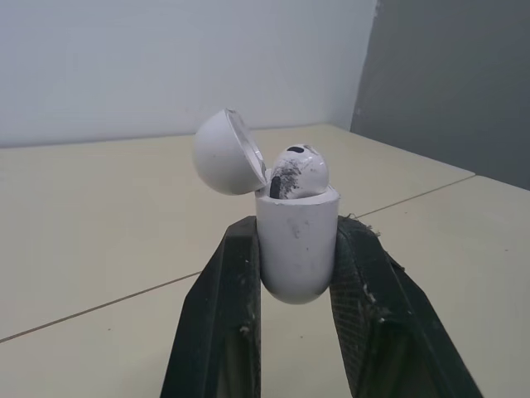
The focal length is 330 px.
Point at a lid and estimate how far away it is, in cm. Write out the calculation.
Pixel: (227, 155)
Edges: (208, 119), (243, 193)
Apparent span = sqrt((243 - 208)^2 + (193 - 119)^2) = 82 px
Actual span: about 1.9 cm
Distance = focal length * actual span / apparent span = 330 * 1.9 / 82 = 7.6 cm
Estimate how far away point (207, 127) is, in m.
0.07
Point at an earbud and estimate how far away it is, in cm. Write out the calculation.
Pixel: (299, 176)
Edges: (272, 171), (327, 171)
Apparent span = 327 - 272 = 55 px
Actual span: about 1.3 cm
Distance = focal length * actual span / apparent span = 330 * 1.3 / 55 = 7.8 cm
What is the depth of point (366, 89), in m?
0.88
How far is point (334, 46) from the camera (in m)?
0.80
